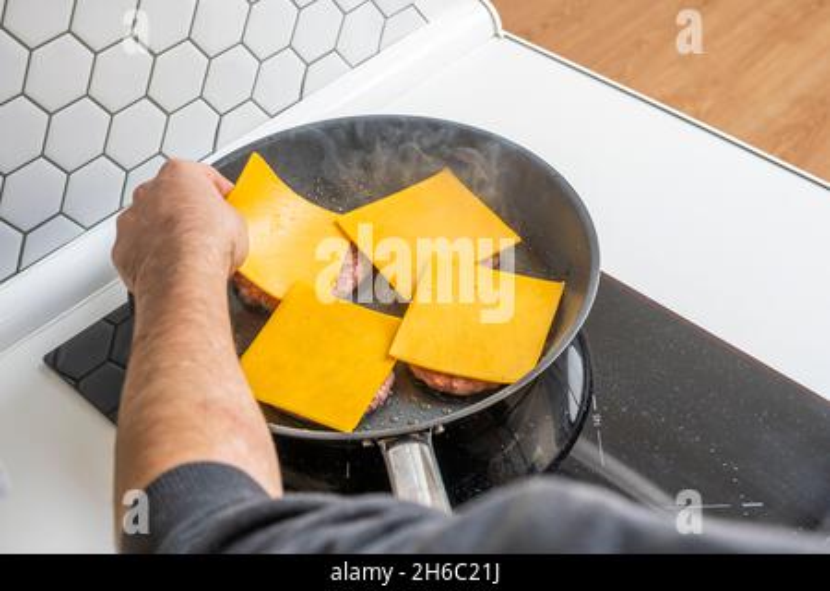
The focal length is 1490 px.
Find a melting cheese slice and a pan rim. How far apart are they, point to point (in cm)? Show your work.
Melting cheese slice: pixel (423, 222), depth ≈ 112.8 cm
Pan rim: pixel (509, 386), depth ≈ 94.4 cm
Gap across the image ≈ 12.5 cm
Depth gap = 112.8 - 94.4 = 18.4 cm
Straight-line distance = √(gap across the image² + depth gap²) = √(12.5² + 18.4²) = 22.2 cm
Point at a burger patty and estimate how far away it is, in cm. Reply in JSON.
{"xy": [454, 379], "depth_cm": 102.9}
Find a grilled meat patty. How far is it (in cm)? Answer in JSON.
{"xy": [338, 290], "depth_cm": 109.9}
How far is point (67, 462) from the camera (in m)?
1.012
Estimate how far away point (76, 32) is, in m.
1.029
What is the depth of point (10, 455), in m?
1.014
